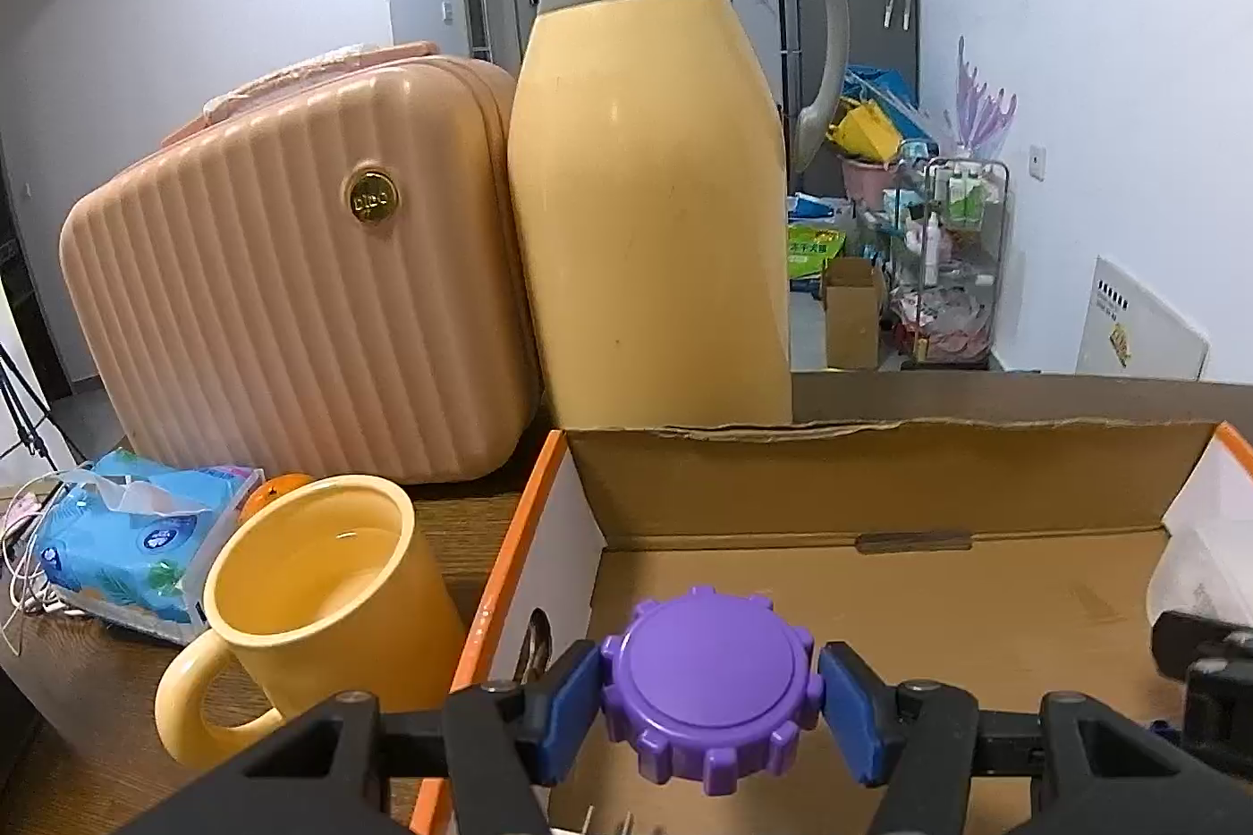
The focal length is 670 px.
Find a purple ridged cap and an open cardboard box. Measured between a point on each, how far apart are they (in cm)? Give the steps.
Purple ridged cap: pixel (712, 688), depth ≈ 13.8 cm
Open cardboard box: pixel (886, 487), depth ≈ 29.9 cm
Difference across the image ≈ 9.1 cm
Depth difference = 29.9 − 13.8 = 16.1 cm
Distance = √(difference across the image² + depth difference²) = √(9.1² + 16.1²) = 18.5 cm
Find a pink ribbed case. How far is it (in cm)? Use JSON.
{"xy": [296, 273], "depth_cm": 27.4}
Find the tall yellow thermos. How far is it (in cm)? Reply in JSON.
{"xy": [654, 192], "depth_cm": 27.0}
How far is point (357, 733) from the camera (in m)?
0.082
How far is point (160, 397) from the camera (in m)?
0.308
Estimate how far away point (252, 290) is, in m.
0.276
